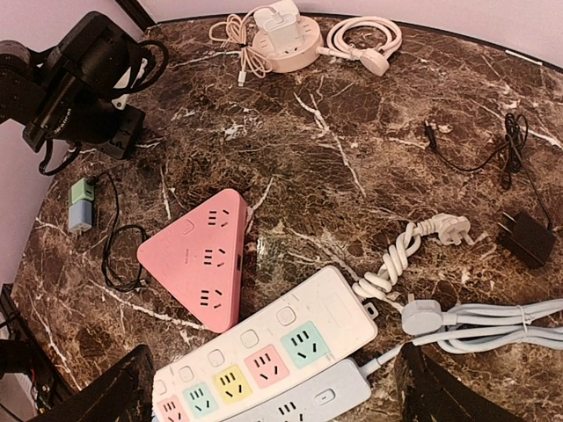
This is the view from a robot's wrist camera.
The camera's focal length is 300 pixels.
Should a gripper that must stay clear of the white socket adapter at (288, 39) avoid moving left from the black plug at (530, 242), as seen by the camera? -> Yes.
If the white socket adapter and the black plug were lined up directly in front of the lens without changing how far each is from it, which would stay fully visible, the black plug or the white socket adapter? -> The black plug.
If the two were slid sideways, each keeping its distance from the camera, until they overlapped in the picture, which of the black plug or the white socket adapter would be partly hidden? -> The white socket adapter.
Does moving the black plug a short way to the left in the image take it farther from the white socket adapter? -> No.
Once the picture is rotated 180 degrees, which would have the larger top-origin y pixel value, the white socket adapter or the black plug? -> The white socket adapter.
